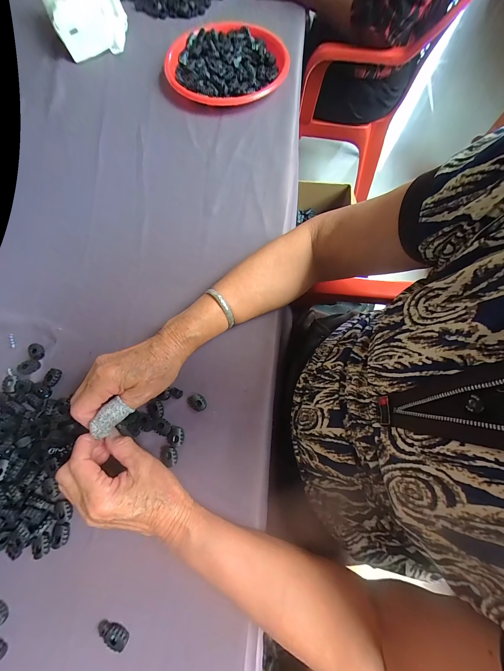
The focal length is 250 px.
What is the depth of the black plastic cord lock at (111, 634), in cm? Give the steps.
Edges: (98, 623), (126, 646)
Actual size ≈ 3.5 cm
Apparent size = sqrt((126 - 98)^2 + (646 - 623)^2) = 36 px
Depth = focal length * actual size / apparent size = 250 * 3.5 / 36 = 24.3 cm
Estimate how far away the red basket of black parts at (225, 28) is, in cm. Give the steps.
Edges: (163, 65), (290, 65)
Actual size ≈ 23.2 cm
Apparent size = 290 - 163 = 127 px
Depth = focal length * actual size / apparent size = 250 * 23.2 / 127 = 45.7 cm
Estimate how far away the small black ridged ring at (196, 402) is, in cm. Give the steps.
Edges: (187, 402), (206, 402)
Actual size ≈ 2.5 cm
Apparent size = 206 - 187 = 19 px
Depth = focal length * actual size / apparent size = 250 * 2.5 / 19 = 32.9 cm
